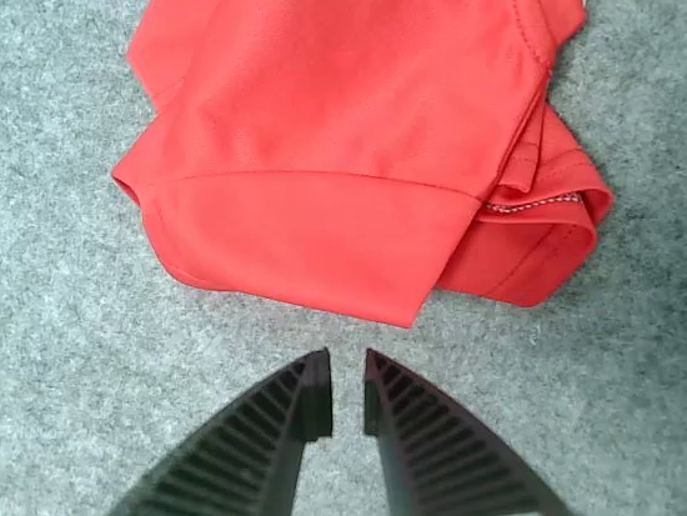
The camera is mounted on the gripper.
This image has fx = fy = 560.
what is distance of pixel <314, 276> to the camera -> approx. 20.4 centimeters
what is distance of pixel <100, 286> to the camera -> approx. 25.8 centimeters
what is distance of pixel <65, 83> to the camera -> approx. 26.3 centimeters
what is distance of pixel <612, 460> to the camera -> approx. 21.1 centimeters
